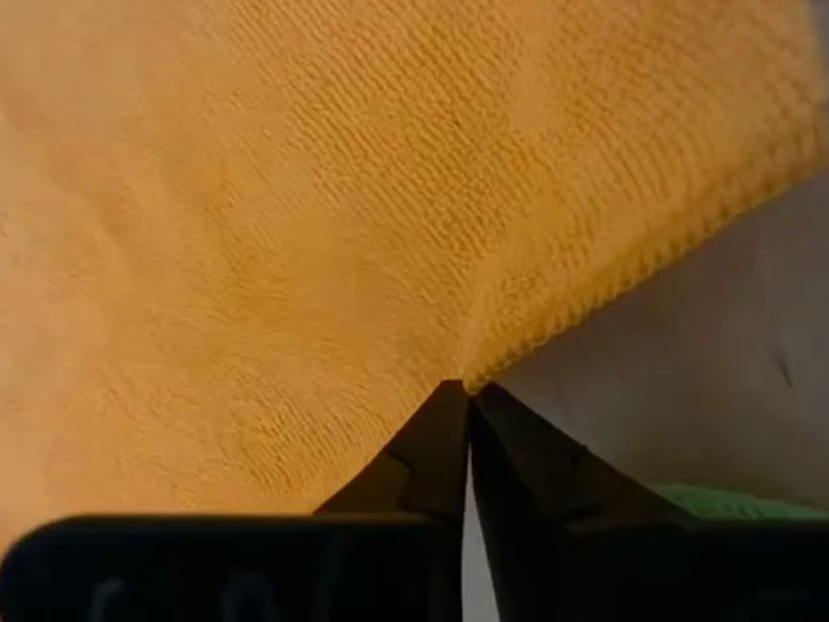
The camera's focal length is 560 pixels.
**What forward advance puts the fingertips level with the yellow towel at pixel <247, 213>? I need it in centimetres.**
Approx. 3.6 cm.

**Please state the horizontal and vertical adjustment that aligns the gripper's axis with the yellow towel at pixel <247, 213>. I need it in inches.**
You'd move 2.1 in left and 1.3 in up.

